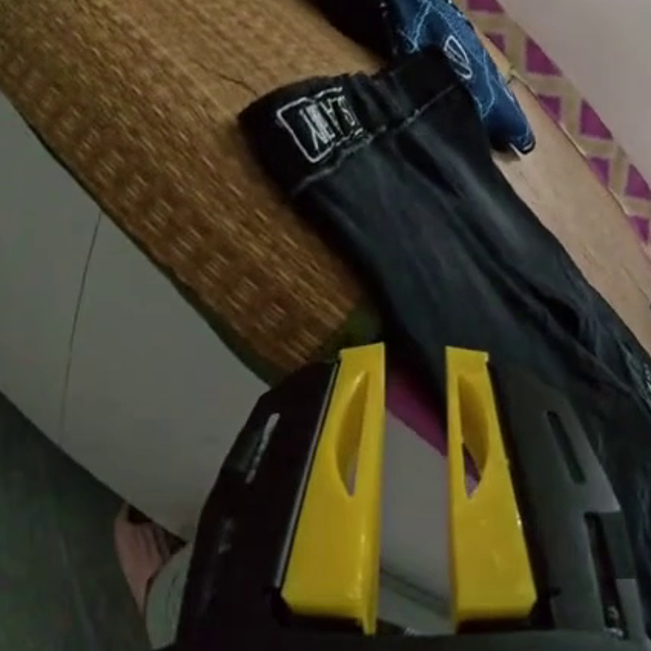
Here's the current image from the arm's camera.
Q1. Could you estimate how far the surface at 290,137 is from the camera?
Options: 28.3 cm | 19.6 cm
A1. 19.6 cm

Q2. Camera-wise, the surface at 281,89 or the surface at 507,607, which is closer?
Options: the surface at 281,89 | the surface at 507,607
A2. the surface at 507,607

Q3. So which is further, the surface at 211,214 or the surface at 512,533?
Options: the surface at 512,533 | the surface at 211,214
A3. the surface at 211,214

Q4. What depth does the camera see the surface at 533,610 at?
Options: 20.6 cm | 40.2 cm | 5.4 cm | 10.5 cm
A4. 5.4 cm

